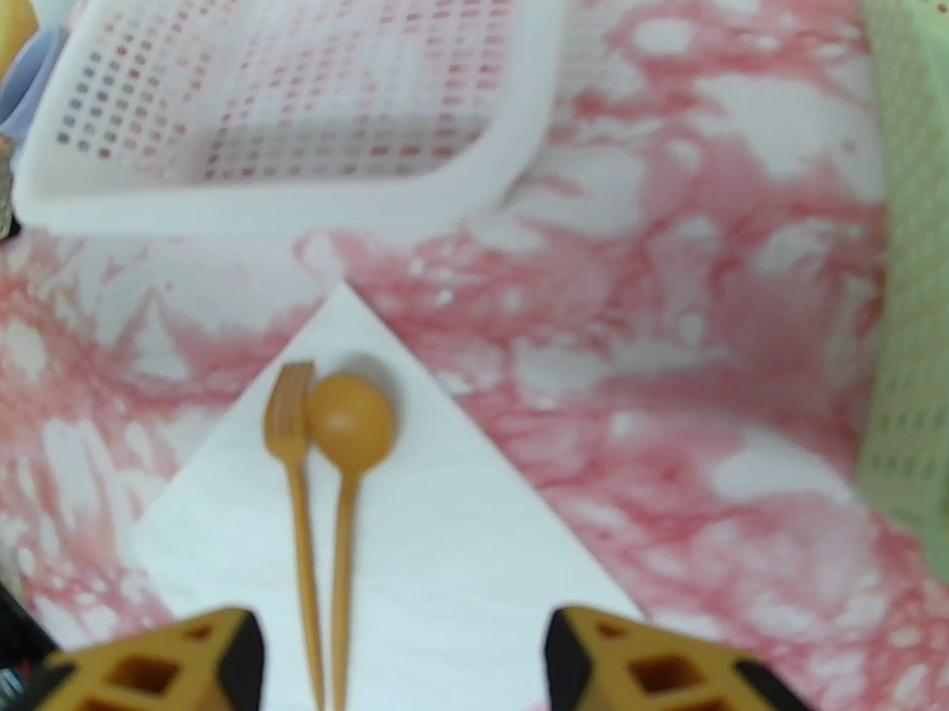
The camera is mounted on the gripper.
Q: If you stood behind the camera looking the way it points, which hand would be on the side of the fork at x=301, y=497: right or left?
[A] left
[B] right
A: [A] left
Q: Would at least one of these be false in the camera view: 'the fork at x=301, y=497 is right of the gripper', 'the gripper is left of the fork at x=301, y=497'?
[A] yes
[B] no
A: [A] yes
